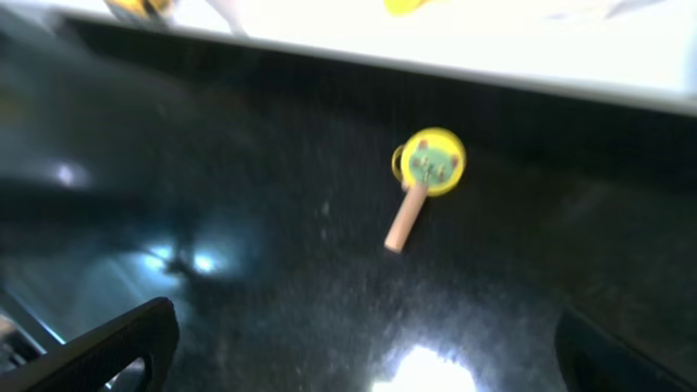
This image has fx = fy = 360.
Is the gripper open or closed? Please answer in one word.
Open
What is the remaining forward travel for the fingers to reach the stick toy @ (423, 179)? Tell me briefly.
Approx. 18.6 cm.
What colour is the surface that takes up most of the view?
It is black, or very dark, and shiny.
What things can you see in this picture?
A small round object with a stick-like handle on a dark shiny surface, a blurry white surface with some items along the top, and two dark gripper fingers.
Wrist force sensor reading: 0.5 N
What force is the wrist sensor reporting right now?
0.5 N
